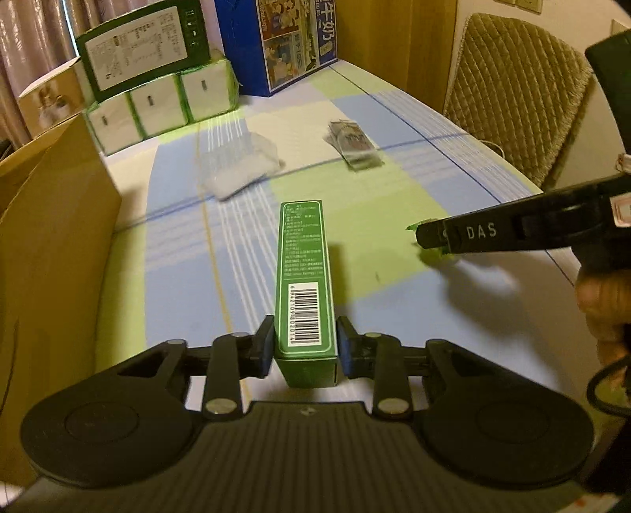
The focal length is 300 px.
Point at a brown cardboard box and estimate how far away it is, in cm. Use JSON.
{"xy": [60, 200], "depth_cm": 18.2}
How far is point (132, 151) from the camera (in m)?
0.405
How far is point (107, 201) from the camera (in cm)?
27.9
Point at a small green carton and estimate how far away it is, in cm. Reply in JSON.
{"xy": [305, 319], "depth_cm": 14.1}
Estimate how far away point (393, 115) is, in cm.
41.2
